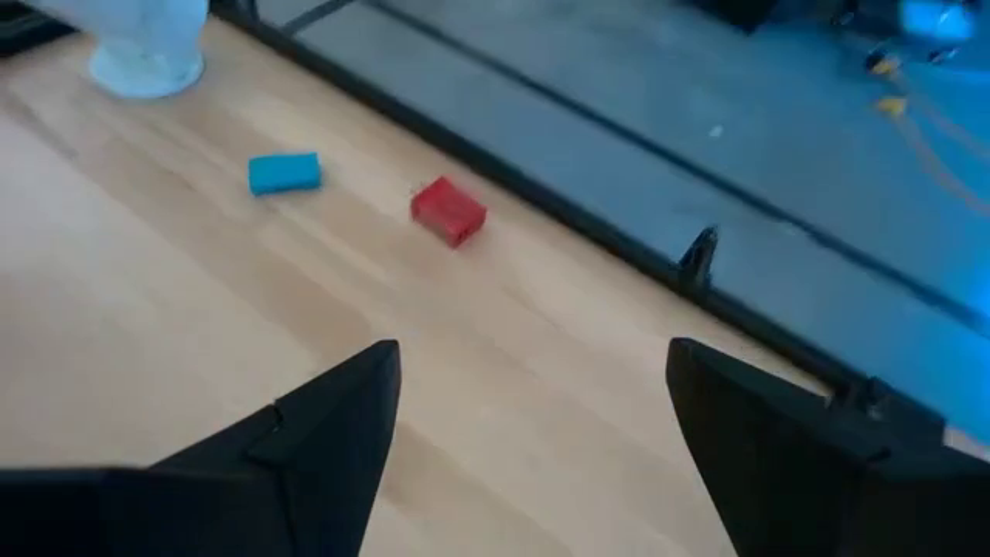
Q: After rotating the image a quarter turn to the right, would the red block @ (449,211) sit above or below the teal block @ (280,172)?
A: Below.
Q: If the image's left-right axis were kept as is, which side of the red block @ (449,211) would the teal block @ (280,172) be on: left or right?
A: Left.
